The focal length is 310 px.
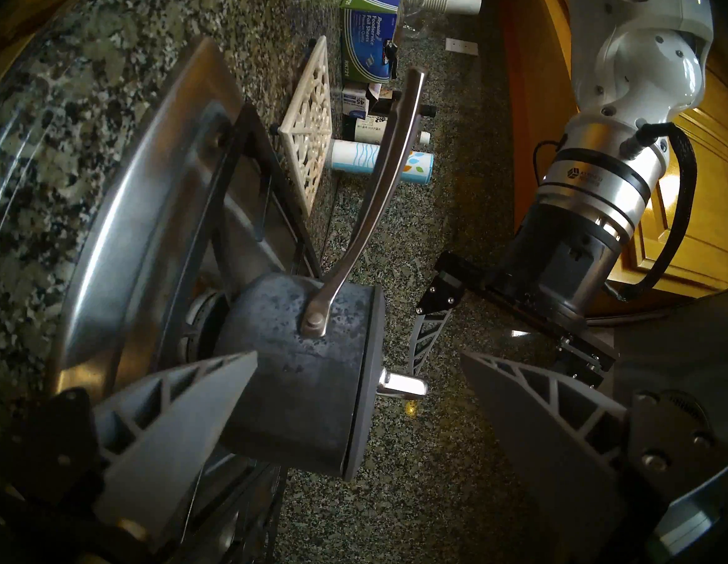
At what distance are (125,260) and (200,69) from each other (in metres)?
0.117

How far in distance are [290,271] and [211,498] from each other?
244 mm

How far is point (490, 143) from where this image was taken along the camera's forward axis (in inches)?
31.65

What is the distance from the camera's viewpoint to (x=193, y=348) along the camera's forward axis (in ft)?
0.660

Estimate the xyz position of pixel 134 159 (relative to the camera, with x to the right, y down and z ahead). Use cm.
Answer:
(-10.7, -5.7, 12.5)

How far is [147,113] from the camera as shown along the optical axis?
130 millimetres

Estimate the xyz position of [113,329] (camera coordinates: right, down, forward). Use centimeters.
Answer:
(-11.8, 2.3, 12.7)

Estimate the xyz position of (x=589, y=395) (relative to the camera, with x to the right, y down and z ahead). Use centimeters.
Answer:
(5.6, 2.8, 6.8)

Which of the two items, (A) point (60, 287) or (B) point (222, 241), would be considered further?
(B) point (222, 241)

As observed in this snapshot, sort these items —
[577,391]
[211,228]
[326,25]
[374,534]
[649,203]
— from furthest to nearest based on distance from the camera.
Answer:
1. [374,534]
2. [649,203]
3. [326,25]
4. [211,228]
5. [577,391]

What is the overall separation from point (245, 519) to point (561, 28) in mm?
1112

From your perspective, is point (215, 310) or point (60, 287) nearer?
point (60, 287)

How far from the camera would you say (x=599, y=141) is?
172 mm

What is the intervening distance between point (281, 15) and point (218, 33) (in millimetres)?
122

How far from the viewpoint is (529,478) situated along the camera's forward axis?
73 millimetres

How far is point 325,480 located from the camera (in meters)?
0.586

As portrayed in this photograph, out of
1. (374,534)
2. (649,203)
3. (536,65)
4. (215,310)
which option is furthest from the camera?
(536,65)

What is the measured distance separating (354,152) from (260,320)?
1.747ft

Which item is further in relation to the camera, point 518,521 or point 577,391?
point 518,521

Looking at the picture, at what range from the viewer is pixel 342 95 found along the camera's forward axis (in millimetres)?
597

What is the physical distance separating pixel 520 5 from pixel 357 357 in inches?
48.05

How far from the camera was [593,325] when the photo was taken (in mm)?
610

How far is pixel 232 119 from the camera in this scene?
204 mm
